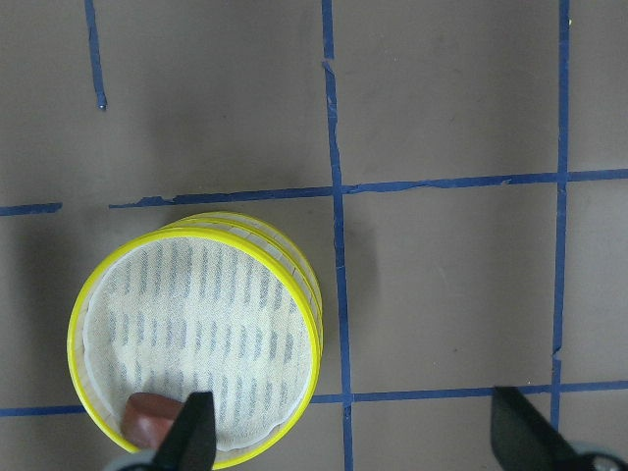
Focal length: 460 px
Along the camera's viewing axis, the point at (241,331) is 16.7 in out.
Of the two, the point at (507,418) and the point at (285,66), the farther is the point at (285,66).
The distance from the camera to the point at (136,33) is 18.2 in.
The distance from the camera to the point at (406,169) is 18.9 in.
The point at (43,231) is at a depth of 19.7 in.
